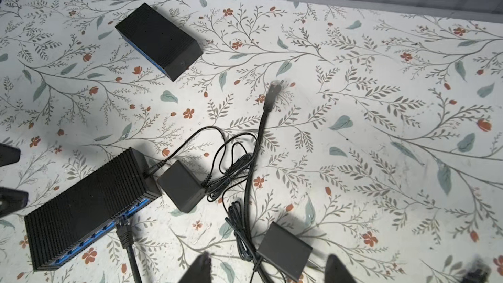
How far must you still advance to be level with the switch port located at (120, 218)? 143 millimetres
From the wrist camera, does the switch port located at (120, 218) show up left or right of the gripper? left
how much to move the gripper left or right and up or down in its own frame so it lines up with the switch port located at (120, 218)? left by 171 millimetres, then down by 118 millimetres
